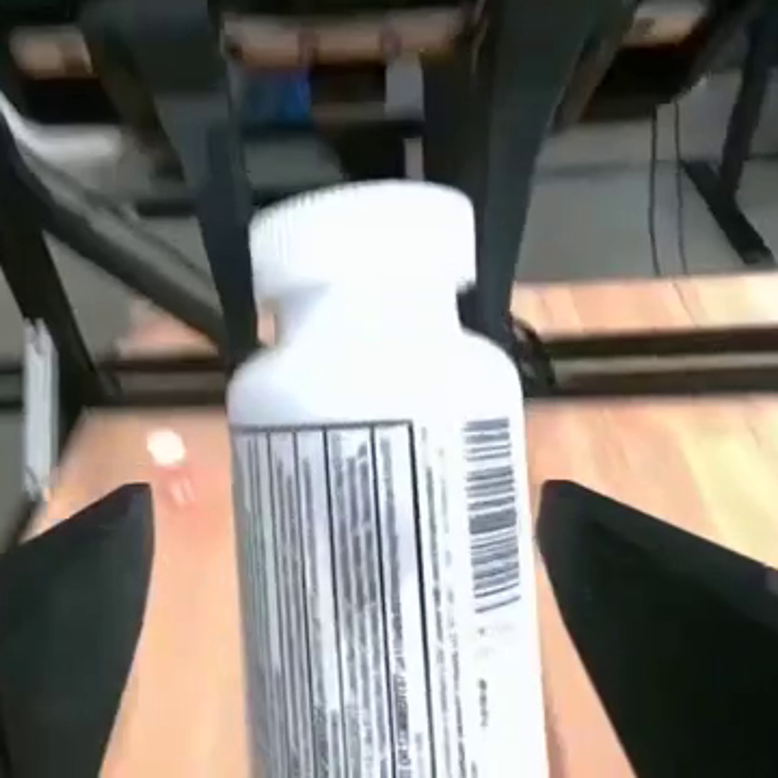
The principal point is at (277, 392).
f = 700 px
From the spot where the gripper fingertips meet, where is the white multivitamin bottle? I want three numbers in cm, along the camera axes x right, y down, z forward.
(0.3, -1.6, 0.7)
